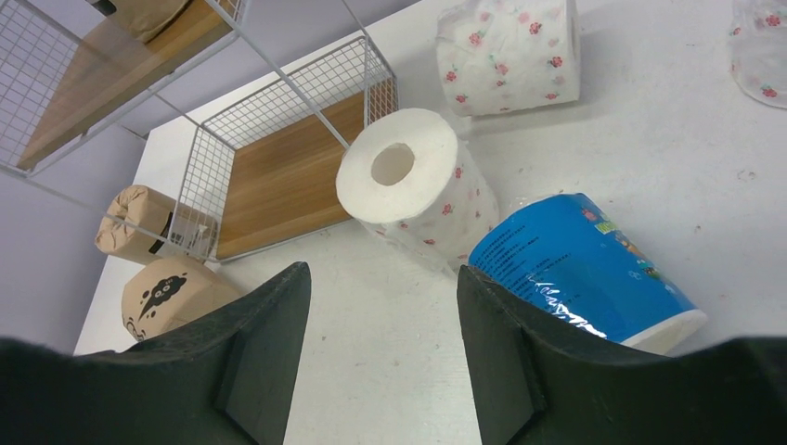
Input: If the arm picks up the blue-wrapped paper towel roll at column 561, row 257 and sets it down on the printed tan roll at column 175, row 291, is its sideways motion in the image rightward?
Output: no
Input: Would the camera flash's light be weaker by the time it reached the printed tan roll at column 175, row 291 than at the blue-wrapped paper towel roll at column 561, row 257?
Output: yes
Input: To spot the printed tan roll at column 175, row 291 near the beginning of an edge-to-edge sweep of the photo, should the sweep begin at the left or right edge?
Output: left
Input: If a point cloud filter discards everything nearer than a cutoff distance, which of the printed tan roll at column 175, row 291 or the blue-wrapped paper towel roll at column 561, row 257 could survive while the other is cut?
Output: the printed tan roll
